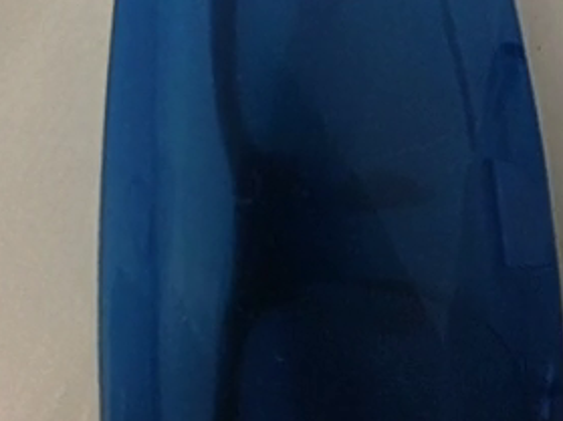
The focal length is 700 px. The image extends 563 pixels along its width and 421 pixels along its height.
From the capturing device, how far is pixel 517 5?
0.121 metres

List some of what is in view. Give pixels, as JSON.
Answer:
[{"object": "case", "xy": [325, 182]}]

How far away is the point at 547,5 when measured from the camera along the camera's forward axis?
0.394 ft

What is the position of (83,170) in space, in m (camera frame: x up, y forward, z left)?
(0.007, 0.129, 0.038)

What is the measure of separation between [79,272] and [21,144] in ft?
0.098

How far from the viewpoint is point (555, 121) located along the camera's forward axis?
0.377ft

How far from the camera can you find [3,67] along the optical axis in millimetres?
138

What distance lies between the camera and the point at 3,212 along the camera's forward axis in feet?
0.425

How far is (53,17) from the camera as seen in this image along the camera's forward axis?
0.456 ft

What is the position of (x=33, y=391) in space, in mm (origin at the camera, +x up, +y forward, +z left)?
(-34, 120, 45)

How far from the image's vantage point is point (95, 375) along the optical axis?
0.119 metres

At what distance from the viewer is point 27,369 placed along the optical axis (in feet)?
0.397
